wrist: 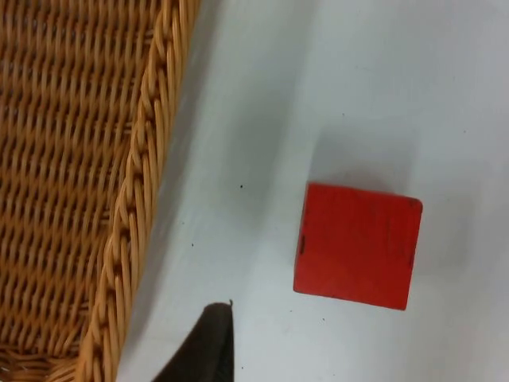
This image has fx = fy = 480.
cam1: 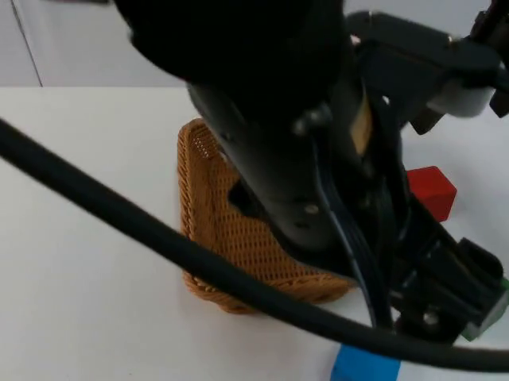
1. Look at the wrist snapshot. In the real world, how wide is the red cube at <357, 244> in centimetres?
4.9 cm
